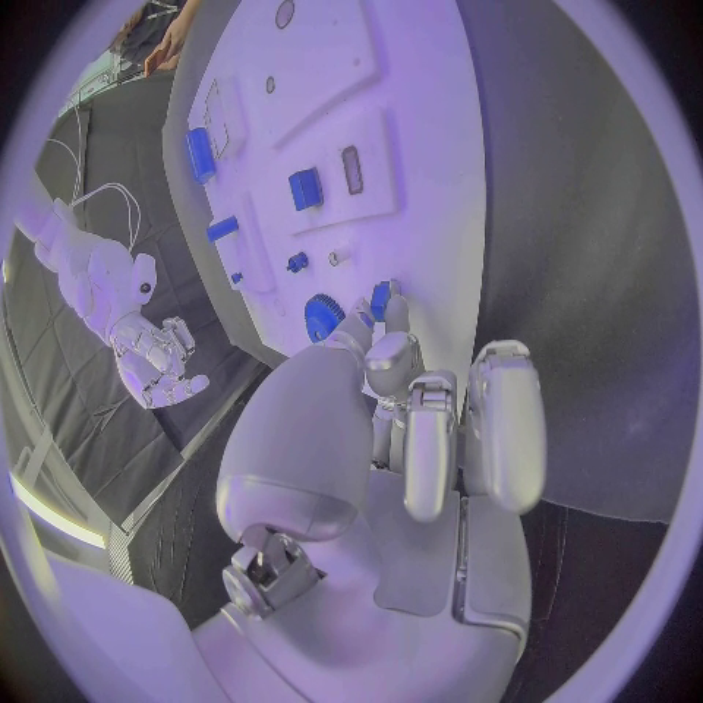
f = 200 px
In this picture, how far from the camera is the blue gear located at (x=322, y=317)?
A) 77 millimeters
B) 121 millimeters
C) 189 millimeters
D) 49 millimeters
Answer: C) 189 millimeters
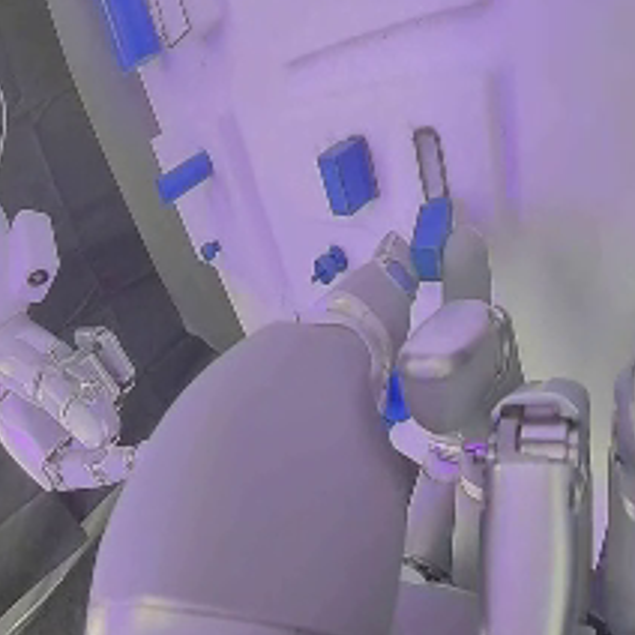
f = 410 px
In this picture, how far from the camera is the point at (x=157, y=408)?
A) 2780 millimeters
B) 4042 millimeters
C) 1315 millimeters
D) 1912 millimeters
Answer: C) 1315 millimeters
